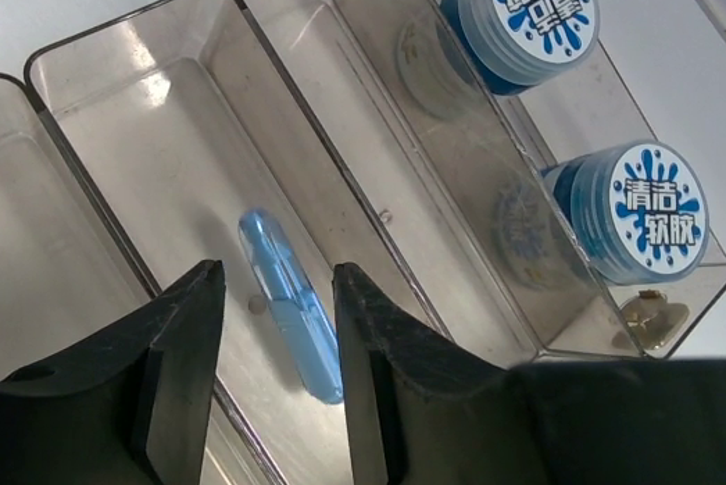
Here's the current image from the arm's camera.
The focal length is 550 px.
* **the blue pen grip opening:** 20 mm
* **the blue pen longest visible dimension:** 89 mm
